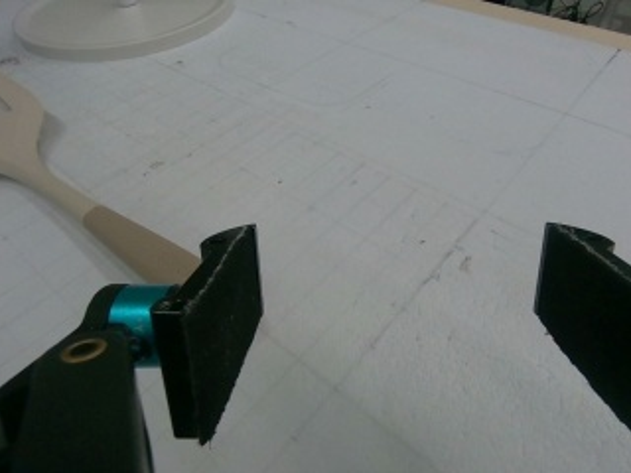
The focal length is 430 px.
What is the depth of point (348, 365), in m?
0.178
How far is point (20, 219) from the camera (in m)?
0.241
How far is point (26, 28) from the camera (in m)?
0.405
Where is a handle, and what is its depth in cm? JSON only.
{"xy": [162, 261], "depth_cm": 20.4}
